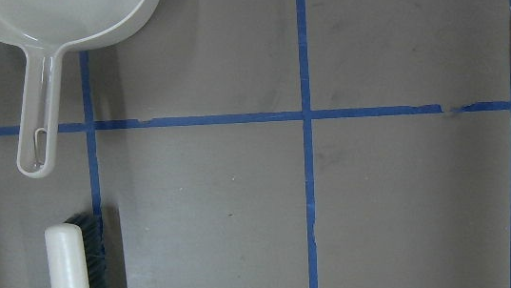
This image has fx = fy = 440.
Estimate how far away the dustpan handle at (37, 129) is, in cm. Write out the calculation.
True span: about 12.3 cm
Edges: (34, 177), (44, 51)
Span in the image = sqrt((44 - 34)^2 + (177 - 51)^2) = 126 px
Depth = focal length * true span / span in the image = 440 * 12.3 / 126 = 43.0 cm
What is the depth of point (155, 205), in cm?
50.8
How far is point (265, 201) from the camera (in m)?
0.510
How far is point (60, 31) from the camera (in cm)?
48.2
